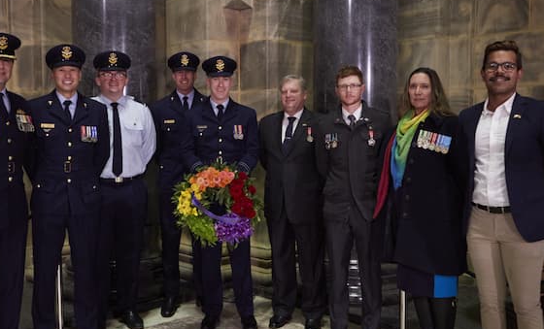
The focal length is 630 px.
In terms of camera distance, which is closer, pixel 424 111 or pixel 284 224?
pixel 424 111

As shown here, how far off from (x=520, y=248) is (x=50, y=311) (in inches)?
121

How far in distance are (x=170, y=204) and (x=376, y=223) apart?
1.76 m

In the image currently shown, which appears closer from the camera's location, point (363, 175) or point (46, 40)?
point (363, 175)

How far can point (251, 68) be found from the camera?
6.61 m

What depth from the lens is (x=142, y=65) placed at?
5.62m

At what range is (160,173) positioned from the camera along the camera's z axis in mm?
5239

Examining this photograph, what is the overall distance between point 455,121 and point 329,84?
6.09ft

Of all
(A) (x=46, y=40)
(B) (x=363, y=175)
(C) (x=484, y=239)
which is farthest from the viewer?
(A) (x=46, y=40)

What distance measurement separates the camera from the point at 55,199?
4235 millimetres

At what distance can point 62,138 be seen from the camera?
4263 mm

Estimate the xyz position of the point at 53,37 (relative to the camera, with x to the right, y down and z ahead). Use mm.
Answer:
(-2275, -1327, 6457)

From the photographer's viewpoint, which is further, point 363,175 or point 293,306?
point 293,306

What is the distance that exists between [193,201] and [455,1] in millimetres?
3759

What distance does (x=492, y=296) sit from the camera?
3769mm

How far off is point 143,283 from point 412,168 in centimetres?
288

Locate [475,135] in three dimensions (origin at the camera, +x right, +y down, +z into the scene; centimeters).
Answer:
(120, -17, 374)

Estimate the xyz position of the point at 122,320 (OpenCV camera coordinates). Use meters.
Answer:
(-1.23, 1.29, 5.11)

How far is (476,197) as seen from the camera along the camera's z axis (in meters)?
3.73

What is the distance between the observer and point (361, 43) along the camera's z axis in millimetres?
5539

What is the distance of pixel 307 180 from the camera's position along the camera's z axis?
4.87 metres

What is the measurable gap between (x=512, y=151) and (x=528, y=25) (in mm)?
3083

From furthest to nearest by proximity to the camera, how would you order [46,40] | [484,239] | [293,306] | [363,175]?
[46,40] → [293,306] → [363,175] → [484,239]
